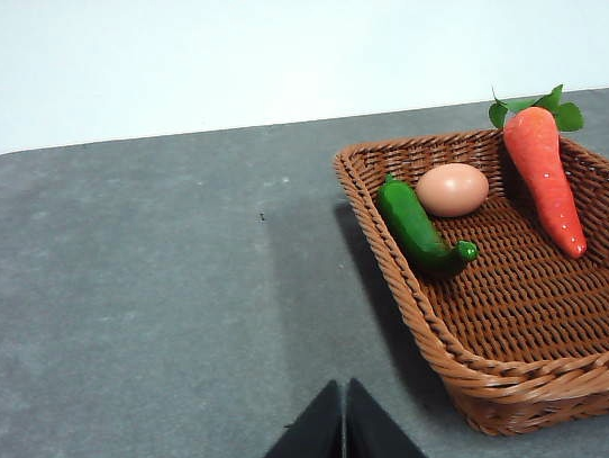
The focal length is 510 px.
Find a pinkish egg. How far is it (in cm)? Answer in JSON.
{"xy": [452, 190], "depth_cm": 40.5}
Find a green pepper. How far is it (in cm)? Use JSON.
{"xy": [417, 230], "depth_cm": 36.0}
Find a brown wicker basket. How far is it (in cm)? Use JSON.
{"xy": [561, 338], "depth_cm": 30.1}
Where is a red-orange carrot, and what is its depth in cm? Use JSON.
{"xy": [544, 173], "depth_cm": 38.8}
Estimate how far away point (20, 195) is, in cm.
54.6
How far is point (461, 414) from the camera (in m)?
0.260
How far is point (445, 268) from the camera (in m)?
0.331
